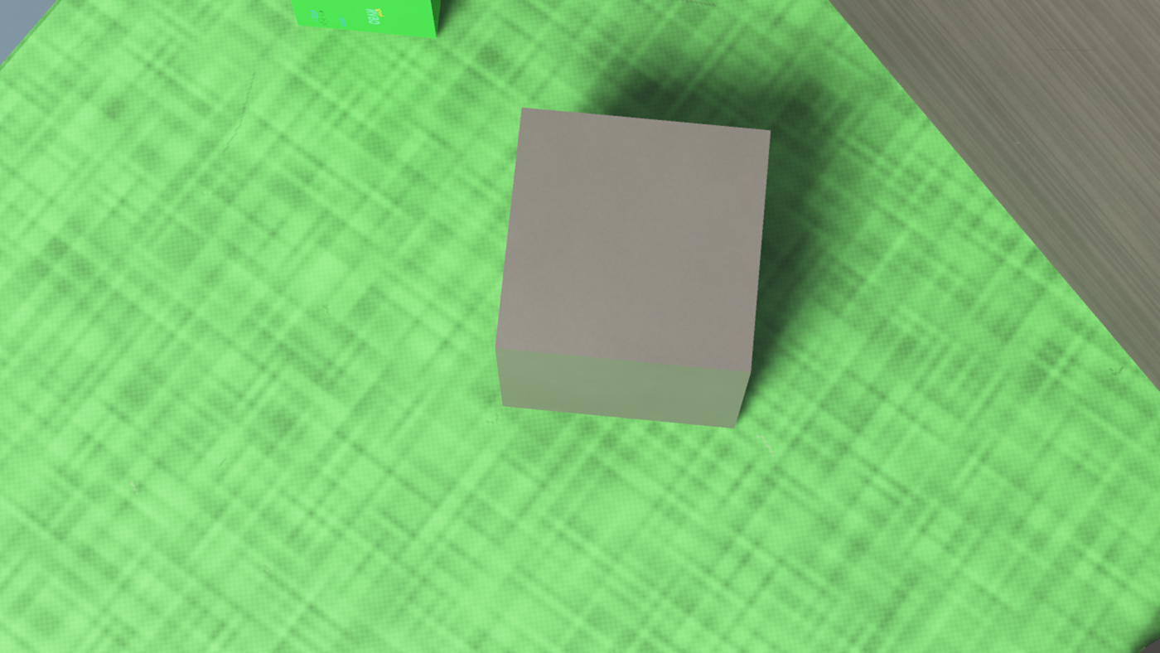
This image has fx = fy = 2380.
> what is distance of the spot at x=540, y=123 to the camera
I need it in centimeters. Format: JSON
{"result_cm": 56.0}
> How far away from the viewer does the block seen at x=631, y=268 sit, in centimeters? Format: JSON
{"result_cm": 55.1}
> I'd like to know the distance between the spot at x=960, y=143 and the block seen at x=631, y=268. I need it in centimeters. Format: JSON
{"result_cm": 11.2}
